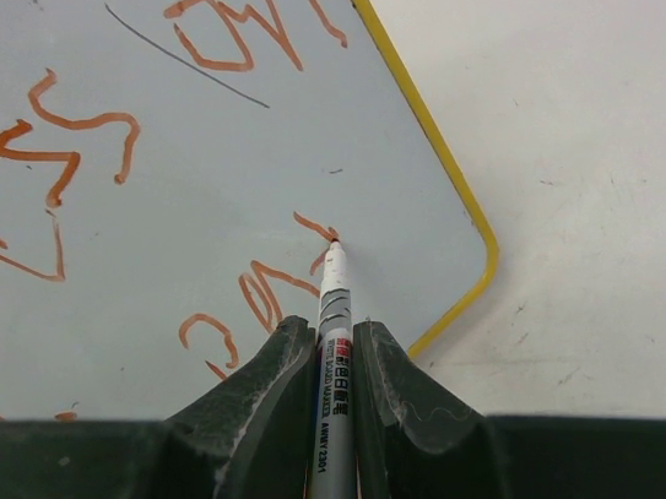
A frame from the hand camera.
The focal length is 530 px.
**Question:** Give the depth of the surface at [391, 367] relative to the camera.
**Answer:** 0.10 m

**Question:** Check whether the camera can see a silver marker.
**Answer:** Yes

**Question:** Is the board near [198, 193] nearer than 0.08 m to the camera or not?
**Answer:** No

